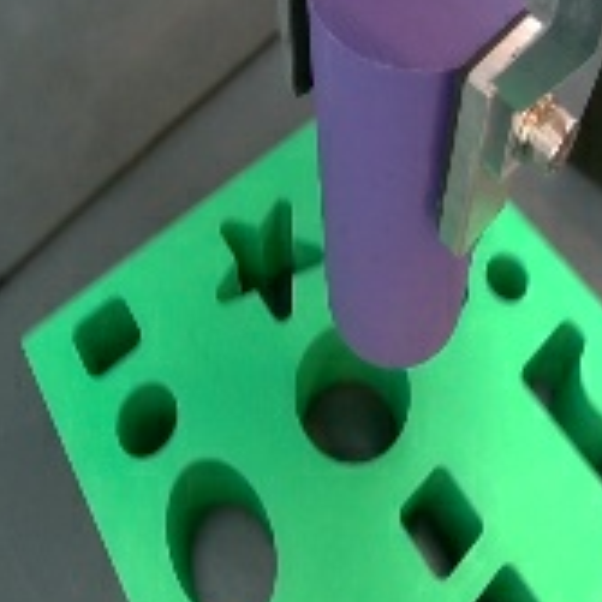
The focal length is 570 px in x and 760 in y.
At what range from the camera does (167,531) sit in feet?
0.795

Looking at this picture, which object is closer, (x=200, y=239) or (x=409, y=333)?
(x=409, y=333)

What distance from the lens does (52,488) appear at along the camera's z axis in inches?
11.76

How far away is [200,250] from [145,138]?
0.388ft

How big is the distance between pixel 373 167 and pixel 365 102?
0.015m

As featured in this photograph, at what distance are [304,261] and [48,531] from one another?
159 millimetres

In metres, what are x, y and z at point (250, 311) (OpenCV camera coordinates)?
(-0.024, 0.004, 0.276)

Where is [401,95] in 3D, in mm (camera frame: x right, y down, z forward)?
(22, -33, 117)

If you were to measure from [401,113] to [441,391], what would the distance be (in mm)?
155

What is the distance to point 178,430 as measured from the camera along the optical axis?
25.5cm

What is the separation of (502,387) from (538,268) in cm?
5.6

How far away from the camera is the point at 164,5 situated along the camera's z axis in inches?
14.74

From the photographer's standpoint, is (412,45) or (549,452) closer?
(412,45)

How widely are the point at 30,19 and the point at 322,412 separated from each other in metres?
0.242

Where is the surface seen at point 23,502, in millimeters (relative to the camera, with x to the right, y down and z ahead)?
(-137, 75, 296)

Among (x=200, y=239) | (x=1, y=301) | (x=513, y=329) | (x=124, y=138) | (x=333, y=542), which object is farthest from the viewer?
(x=124, y=138)

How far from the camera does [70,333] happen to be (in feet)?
0.905

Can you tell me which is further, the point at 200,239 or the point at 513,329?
the point at 200,239

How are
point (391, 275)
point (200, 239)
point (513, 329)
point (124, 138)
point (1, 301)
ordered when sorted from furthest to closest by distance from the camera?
point (124, 138) → point (1, 301) → point (200, 239) → point (513, 329) → point (391, 275)

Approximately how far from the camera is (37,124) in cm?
34.5

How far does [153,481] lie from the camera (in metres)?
0.246

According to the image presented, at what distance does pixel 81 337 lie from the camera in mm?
281

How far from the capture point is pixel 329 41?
4.74 inches
